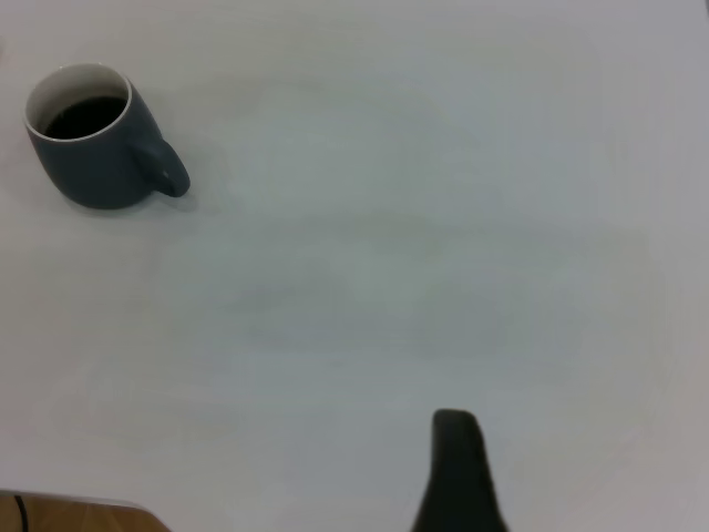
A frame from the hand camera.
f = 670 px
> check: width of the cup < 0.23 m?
yep
